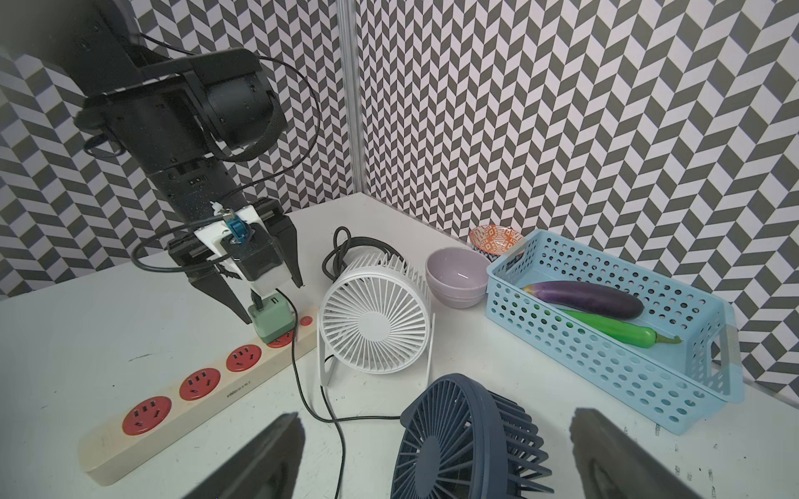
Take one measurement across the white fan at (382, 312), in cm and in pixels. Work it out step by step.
Actual span ≈ 12.8 cm
Edge pixels: (319, 324), (430, 304)
Span in pixels = √((430 − 319)² + (324 − 304)²) = 113 px
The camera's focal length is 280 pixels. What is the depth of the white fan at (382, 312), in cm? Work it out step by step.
Distance = focal length × actual span ÷ span in pixels = 280 × 12.8 ÷ 113 = 31.7 cm
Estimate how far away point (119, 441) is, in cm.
26.1
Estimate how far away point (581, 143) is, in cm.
44.3
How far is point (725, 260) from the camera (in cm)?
37.9
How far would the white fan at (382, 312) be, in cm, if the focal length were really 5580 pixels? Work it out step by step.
Distance = focal length × actual span ÷ span in pixels = 5580 × 12.8 ÷ 113 = 632.1 cm
